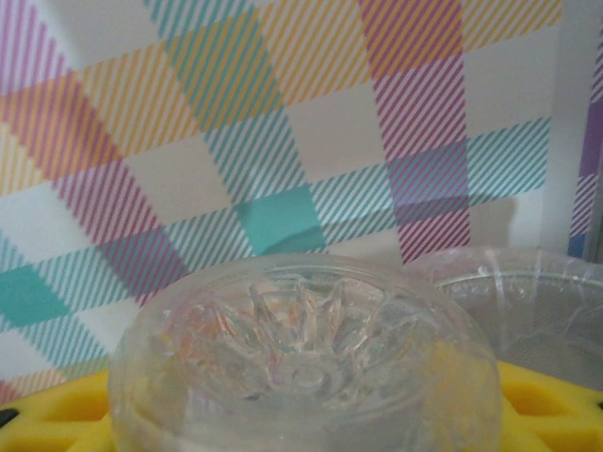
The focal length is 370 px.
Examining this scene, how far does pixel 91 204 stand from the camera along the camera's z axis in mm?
406

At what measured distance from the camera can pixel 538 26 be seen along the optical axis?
0.34 m

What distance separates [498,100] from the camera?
1.217 feet

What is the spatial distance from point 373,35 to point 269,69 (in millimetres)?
98

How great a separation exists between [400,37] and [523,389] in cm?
33.8

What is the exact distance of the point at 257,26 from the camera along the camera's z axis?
323mm

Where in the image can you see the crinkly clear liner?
(528, 292)

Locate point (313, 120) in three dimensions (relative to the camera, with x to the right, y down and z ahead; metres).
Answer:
(0.016, -0.107, 0.370)

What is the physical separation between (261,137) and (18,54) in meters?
0.23

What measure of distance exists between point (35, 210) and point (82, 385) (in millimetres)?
421

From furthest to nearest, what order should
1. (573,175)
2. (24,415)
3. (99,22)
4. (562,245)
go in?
(562,245), (573,175), (99,22), (24,415)

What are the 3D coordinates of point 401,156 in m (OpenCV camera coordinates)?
(0.113, -0.076, 0.398)

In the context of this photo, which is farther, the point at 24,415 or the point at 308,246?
the point at 308,246

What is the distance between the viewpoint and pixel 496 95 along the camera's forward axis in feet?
1.21

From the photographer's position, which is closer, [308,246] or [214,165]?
[214,165]

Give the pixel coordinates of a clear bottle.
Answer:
(301,358)

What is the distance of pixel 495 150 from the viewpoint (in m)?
0.40

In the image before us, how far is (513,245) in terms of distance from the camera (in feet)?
1.55

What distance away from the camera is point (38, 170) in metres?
0.38
